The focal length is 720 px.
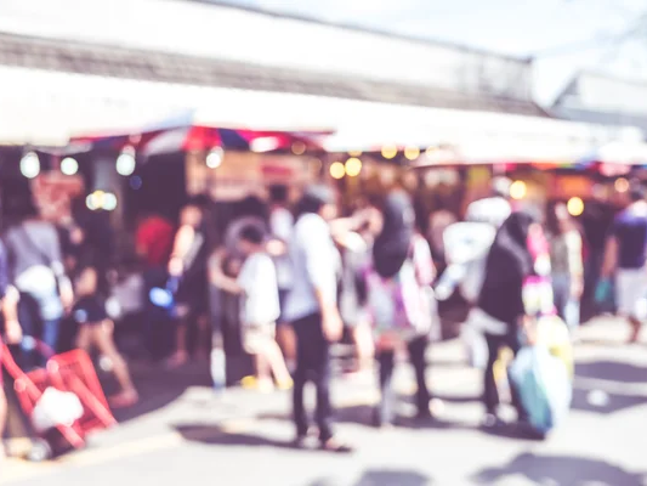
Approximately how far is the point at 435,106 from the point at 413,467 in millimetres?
12090

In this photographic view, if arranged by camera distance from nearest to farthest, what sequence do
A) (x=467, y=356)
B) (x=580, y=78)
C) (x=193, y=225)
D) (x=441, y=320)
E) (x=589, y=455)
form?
1. (x=589, y=455)
2. (x=467, y=356)
3. (x=193, y=225)
4. (x=441, y=320)
5. (x=580, y=78)

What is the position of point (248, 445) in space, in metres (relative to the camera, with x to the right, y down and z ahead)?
(-0.58, 1.55, 5.48)

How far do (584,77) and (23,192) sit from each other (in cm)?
2172

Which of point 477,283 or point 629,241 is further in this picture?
point 629,241

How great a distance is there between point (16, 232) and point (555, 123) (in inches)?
629

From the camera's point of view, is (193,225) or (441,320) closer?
(193,225)

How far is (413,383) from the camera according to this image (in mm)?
7147

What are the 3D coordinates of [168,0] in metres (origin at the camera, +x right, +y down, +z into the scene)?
(-2.62, -4.08, 12.07)

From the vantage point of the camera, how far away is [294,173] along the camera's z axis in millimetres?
11698

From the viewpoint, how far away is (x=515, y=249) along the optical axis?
17.7ft

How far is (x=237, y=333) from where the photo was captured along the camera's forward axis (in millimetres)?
9053

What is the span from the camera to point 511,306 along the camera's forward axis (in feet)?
17.9

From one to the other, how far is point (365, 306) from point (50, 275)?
10.4 ft

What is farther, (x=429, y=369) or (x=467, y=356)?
(x=429, y=369)

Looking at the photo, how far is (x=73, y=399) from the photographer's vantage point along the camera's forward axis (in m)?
5.15

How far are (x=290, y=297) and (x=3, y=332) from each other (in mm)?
3791

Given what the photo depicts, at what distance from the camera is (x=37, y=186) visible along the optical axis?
26.2ft

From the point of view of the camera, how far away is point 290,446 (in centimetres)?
542

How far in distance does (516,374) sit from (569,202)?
317 inches

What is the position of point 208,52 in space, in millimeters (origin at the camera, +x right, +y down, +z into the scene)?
(-2033, -3349, 12637)

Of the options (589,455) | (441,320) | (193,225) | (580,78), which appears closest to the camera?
(589,455)

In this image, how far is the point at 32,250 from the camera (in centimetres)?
644
